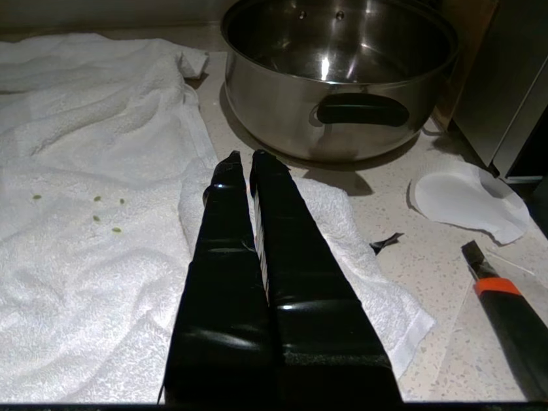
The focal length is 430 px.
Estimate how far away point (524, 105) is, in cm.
34.6
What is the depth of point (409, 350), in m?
0.29
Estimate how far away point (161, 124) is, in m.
0.47
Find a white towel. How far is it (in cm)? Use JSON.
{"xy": [62, 143], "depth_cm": 46.0}
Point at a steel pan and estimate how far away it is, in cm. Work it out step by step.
Position in the image: (297, 110)
Edge pixels: (225, 77), (448, 67)
Apparent size = sqrt((448 - 225)^2 + (77 - 67)^2) = 223 px
Actual size: about 20.7 cm
Distance = focal length * actual size / apparent size = 430 * 20.7 / 223 = 39.9 cm
